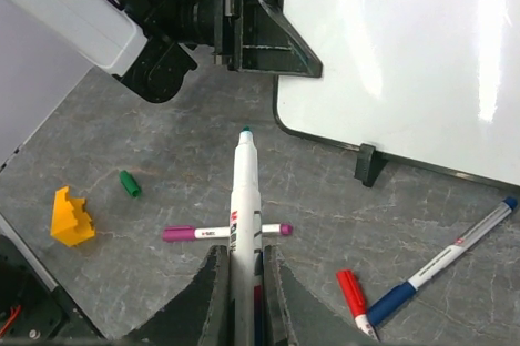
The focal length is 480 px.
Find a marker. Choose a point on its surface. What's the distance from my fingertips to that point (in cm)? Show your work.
Where the fingertips would meet: pixel (250, 255), depth ≈ 14.9 cm
Marker: pixel (401, 293), depth ≈ 35.5 cm
Ahead = object depth - fingertip depth = 35.5 - 14.9 = 20.6 cm
Right of the fingertips ≈ 11.1 cm
Down from the fingertips ≈ 5.2 cm
Total distance = sqrt(ahead^2 + right^2 + down^2) = sqrt(20.6^2 + 11.1^2 + 5.2^2) = 24.0 cm
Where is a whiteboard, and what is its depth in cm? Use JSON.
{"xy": [519, 48], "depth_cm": 31.8}
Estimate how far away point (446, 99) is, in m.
0.36
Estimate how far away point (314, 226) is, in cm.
42.9
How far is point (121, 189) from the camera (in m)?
0.57
